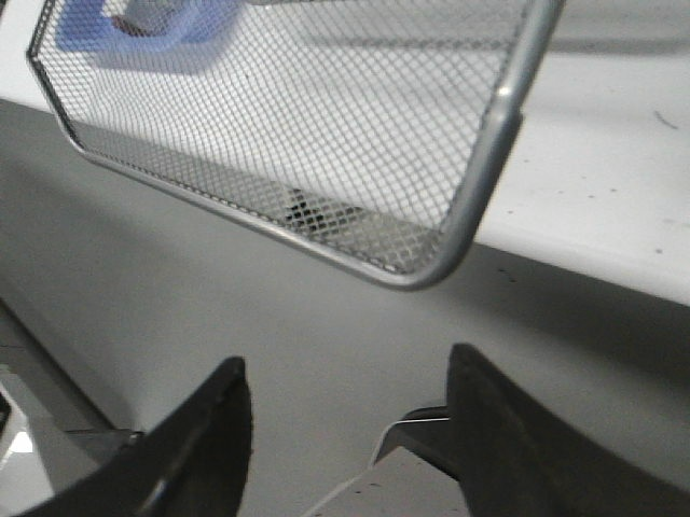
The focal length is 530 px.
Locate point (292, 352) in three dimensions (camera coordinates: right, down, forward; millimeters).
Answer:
(-118, 257, 1277)

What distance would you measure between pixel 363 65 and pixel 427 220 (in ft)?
0.34

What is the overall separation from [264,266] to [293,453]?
0.46 metres

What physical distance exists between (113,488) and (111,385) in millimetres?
1794

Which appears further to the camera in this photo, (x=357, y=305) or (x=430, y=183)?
(x=357, y=305)

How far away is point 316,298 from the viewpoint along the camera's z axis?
126.3cm

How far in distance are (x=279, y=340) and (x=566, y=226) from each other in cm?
114.7

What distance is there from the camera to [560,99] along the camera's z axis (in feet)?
0.74

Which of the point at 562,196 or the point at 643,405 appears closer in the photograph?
the point at 562,196

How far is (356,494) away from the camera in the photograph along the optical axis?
0.71 metres

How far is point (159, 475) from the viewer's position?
0.07m

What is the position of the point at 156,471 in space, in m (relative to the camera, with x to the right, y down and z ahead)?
(-0.025, 0.030, 0.071)

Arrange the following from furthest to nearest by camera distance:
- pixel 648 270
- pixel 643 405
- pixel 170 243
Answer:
pixel 170 243, pixel 643 405, pixel 648 270

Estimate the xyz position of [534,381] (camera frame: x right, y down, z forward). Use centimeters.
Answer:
(33.5, 23.6, 92.8)

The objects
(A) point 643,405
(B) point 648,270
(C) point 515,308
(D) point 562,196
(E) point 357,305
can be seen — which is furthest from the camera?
(E) point 357,305

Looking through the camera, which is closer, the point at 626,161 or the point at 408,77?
the point at 626,161

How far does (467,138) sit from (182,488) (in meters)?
0.21

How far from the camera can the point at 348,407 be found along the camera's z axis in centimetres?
115.6

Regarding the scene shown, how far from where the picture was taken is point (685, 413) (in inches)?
30.96

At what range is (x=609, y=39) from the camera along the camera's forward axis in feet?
0.71

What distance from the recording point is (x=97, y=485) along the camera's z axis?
6.9cm

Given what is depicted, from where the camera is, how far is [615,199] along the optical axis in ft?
0.67

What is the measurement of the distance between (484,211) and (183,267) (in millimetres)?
1529
